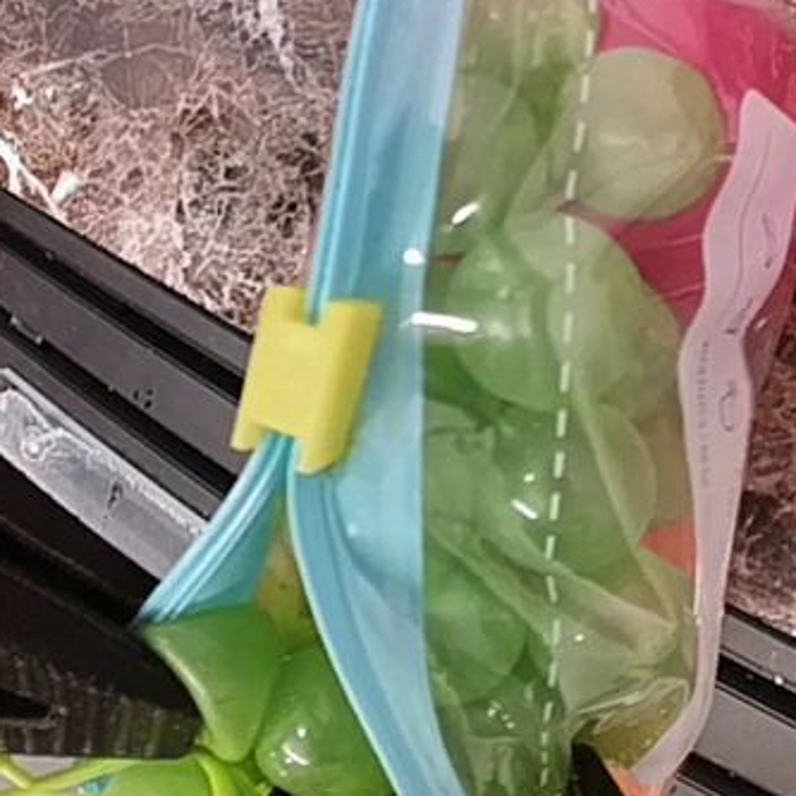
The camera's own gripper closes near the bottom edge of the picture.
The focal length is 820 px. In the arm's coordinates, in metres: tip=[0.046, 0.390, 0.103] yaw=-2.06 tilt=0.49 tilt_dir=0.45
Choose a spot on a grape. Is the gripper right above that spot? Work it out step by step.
Grape: at (648, 127)
Where the gripper would land: (446, 782)
Offset right in the picture ≈ 0.021 m
Offset up in the picture ≈ 0.078 m
Picture right, in the arm's axes = (cos(yaw), sin(yaw)) = (cos(-2.06), sin(-2.06)) = (-0.470, -0.883)
Picture up, in the arm's axes = (-sin(yaw), cos(yaw)) = (0.883, -0.470)
Move = offset right · picture right + offset up · picture up = 0.021 · (-0.470, -0.883) + 0.078 · (0.883, -0.470) = (0.059, -0.055) m
Target = tip + move = (0.046, 0.390) + (0.059, -0.055) = (0.105, 0.335) m
Distance to move = √(0.059² + (-0.055)²) = 0.081 m
Lined up (within 0.02 m)? 0.081 ≥ 0.02, so no
